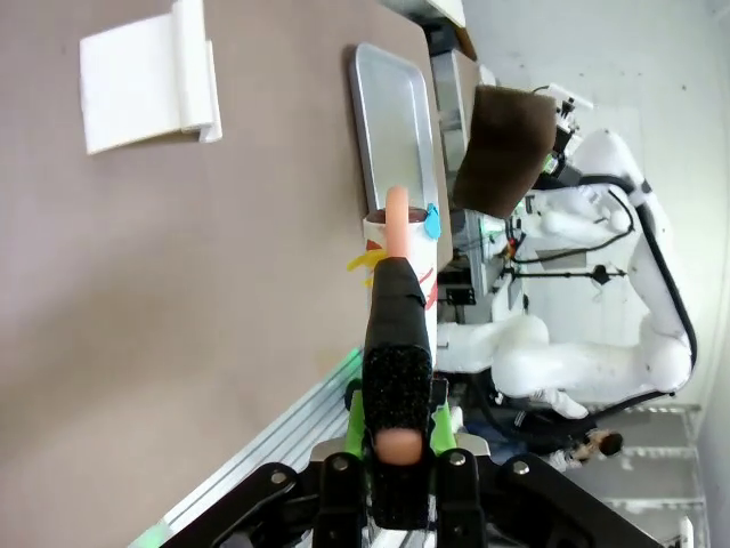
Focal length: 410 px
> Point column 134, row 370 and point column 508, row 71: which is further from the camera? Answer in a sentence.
Point column 508, row 71 is deeper.
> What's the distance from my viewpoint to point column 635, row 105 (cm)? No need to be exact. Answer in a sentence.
I'd say 253 centimeters.
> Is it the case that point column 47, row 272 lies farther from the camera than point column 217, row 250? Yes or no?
No
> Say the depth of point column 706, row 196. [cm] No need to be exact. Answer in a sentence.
Its depth is about 243 centimeters.
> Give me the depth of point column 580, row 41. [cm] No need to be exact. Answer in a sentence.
It's about 258 centimeters away.
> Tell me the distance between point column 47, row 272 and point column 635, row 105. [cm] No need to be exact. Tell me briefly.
Approximately 354 centimeters.
